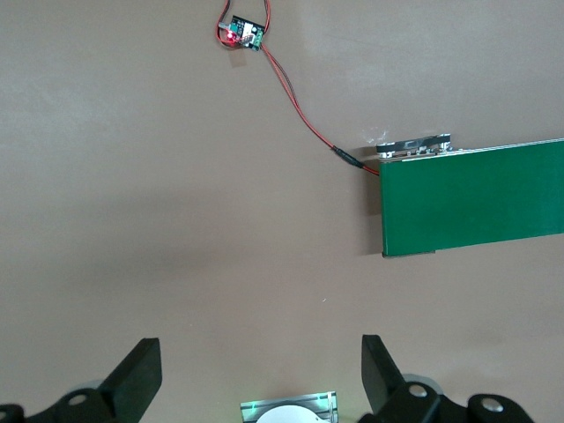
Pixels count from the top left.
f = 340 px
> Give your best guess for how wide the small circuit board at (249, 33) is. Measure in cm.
3.4 centimetres
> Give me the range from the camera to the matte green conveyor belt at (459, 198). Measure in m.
0.515 metres
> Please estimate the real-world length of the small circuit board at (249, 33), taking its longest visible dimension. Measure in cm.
4.9 centimetres
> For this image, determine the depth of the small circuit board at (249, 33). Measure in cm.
49.7 centimetres
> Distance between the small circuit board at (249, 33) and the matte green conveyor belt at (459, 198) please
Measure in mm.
398 millimetres
